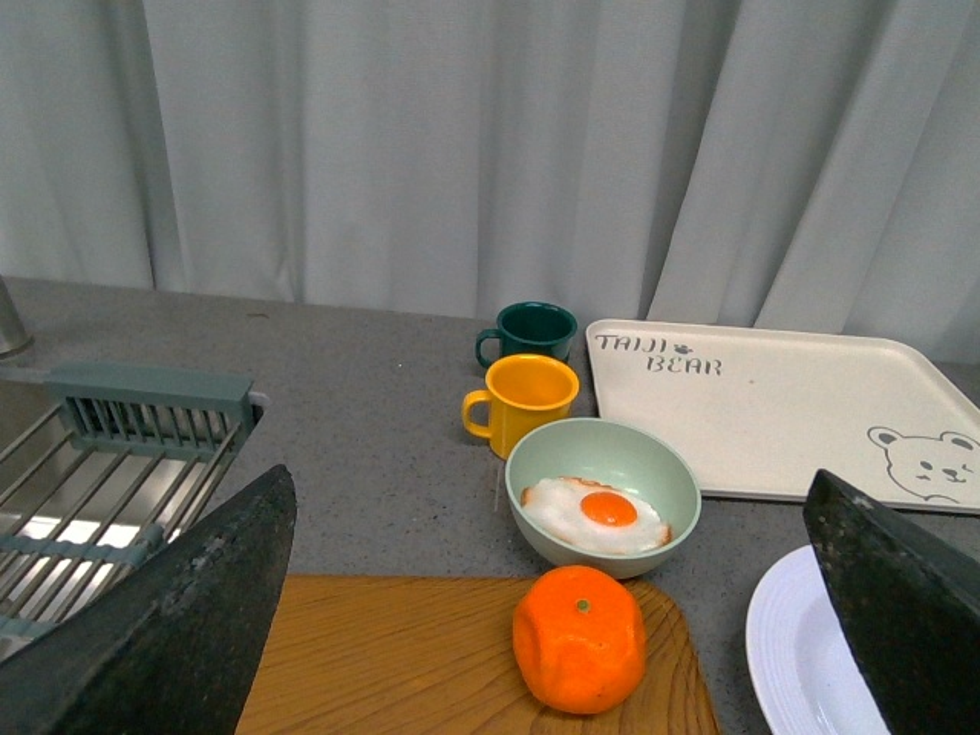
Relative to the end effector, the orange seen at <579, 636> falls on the right.
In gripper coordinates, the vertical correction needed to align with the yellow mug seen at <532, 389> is 20.9 cm down.
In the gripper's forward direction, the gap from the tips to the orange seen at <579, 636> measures 12.5 cm.
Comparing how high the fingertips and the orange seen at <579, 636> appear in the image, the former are higher.
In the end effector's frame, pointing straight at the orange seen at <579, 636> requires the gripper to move down.
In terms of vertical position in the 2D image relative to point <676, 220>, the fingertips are further down.
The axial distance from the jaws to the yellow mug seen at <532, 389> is 37.6 cm.
